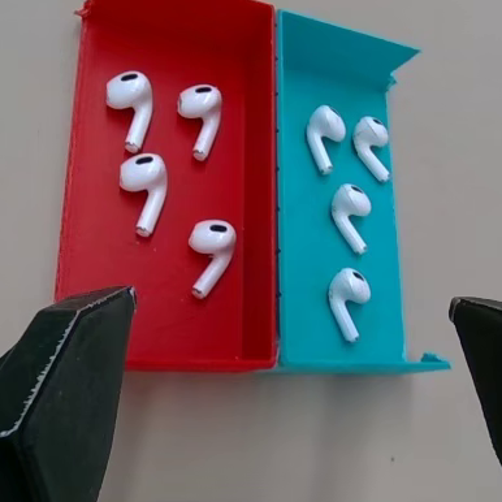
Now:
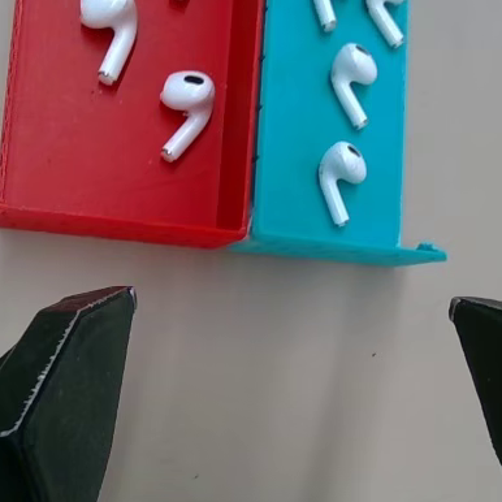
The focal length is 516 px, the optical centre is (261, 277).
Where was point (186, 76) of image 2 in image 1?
[211, 225]
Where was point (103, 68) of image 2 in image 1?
[140, 223]
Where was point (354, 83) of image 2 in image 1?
[352, 216]
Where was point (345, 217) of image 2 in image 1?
[355, 334]
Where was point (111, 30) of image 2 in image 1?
[145, 192]
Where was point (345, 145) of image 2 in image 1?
[350, 271]
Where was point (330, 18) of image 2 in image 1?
[327, 164]
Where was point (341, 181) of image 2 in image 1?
[349, 302]
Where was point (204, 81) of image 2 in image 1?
[227, 228]
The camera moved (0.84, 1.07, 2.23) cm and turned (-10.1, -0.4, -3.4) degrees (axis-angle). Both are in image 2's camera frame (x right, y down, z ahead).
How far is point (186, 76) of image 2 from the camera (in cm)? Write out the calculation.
Same point in image 1: (211, 225)
Lens distortion: small
Without the rotation = (211, 225) rotated by (10.1, 0.4, 3.4) degrees = (219, 128)
Disparity in y = 128 − 76 = 52 px
Pixels from centre = 128 − 277 = -149 px
Depth = (focal length × move down − pixels from centre × move ahead) ÷ disparity = (516 × 1.07 − (-149) × 2.23) ÷ 52 = (552.12 − (-332.27)) ÷ 52 = 884.39 ÷ 52 = 17.0 cm
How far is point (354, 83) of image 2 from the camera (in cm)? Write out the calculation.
Same point in image 1: (352, 216)
Lens distortion: small
Without the rotation = (352, 216) rotated by (10.1, 0.4, 3.4) degrees = (365, 127)
Disparity in y = 127 − 83 = 44 px
Pixels from centre = 127 − 277 = -150 px
Depth = (focal length × move down − pixels from centre × move ahead) ÷ disparity = (516 × 1.07 − (-150) × 2.23) ÷ 44 = (552.12 − (-334.5)) ÷ 44 = 886.62 ÷ 44 = 20.2 cm
